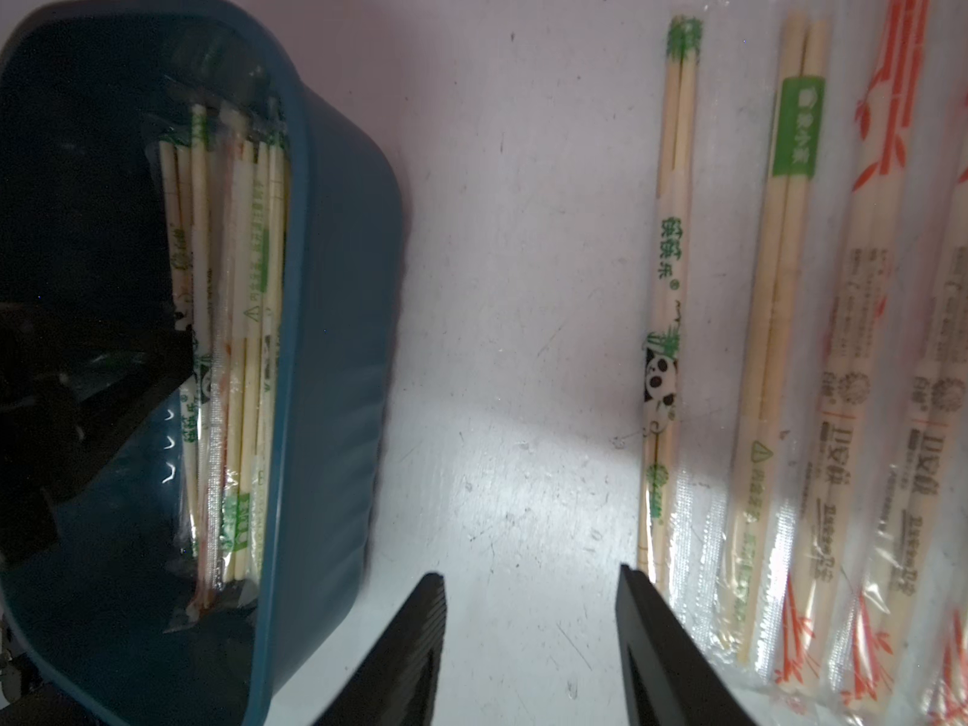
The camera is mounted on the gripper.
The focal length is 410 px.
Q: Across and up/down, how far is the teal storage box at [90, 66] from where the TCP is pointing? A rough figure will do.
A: 17 centimeters left and 11 centimeters up.
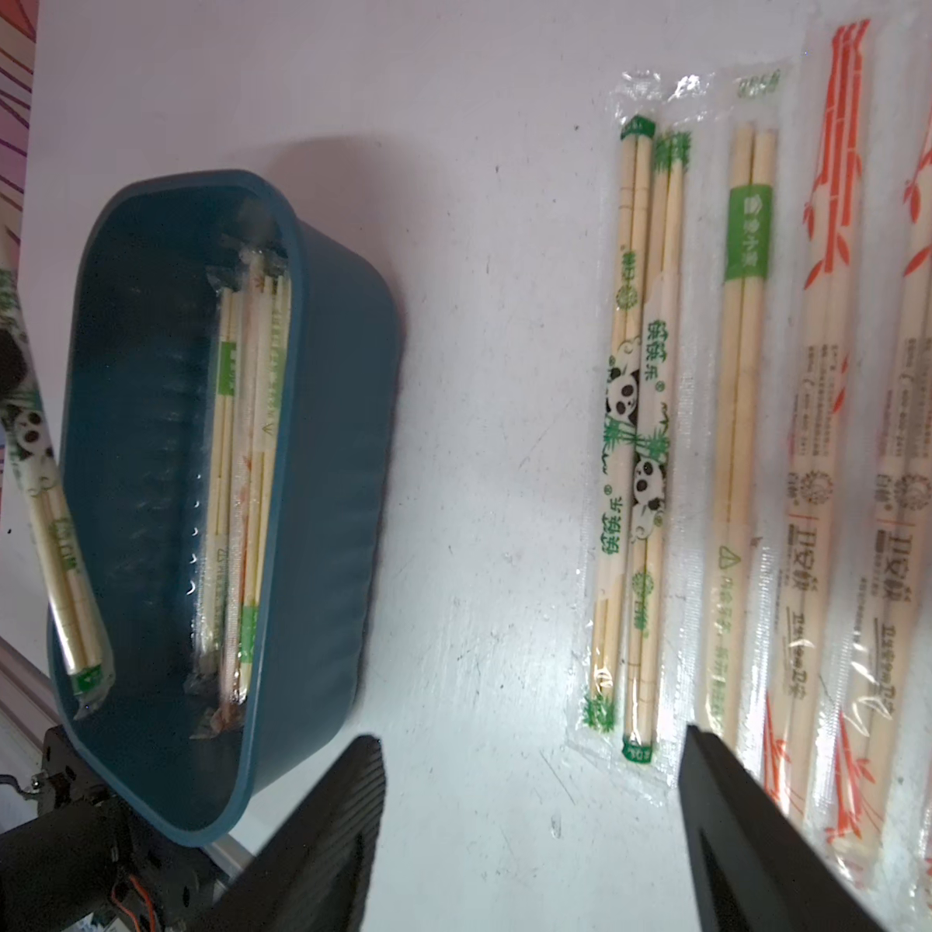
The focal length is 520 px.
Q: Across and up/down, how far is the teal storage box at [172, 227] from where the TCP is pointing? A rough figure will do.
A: 17 centimeters left and 7 centimeters up.
